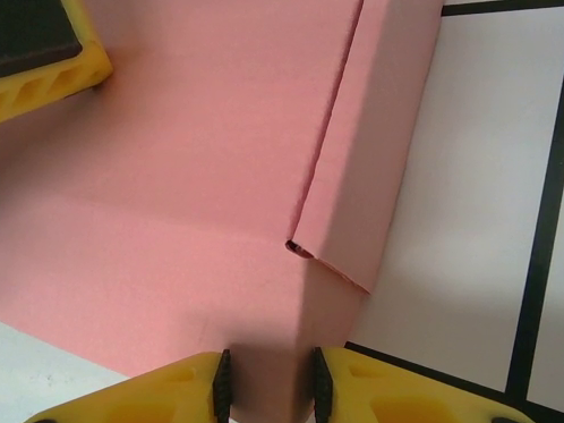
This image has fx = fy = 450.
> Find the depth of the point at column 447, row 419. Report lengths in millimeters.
~67 millimeters
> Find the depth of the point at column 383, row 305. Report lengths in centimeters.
~11.2 centimeters
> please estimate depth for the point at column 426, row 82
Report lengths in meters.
~0.127 meters
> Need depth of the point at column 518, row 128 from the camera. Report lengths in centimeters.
~11.2 centimeters
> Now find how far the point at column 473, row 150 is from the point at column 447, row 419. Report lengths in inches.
~2.8 inches
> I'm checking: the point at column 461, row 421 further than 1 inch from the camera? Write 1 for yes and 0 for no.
1
